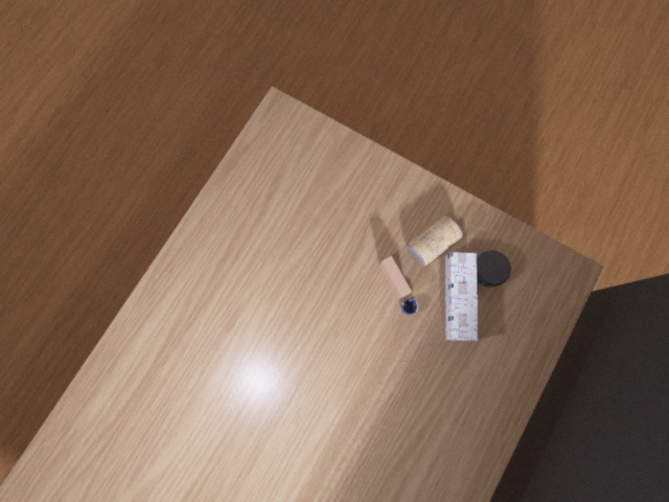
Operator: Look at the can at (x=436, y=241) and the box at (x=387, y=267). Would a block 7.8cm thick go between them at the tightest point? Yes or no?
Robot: No
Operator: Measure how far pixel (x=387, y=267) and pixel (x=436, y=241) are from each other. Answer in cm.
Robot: 13.2cm
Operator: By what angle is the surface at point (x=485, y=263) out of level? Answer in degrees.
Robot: 1°
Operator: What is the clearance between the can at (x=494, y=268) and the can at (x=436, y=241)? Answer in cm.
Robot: 6.0cm
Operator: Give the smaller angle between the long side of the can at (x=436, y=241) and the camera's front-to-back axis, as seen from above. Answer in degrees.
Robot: 54°
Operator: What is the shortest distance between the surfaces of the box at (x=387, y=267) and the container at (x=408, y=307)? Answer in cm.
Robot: 0.8cm
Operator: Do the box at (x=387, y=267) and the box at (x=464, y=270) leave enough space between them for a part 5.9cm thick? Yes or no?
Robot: Yes
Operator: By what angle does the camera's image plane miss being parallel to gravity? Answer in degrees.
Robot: 78°
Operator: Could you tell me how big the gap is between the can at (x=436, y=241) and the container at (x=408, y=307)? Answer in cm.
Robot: 8.3cm
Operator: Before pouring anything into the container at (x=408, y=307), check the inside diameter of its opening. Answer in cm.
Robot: 3.3cm
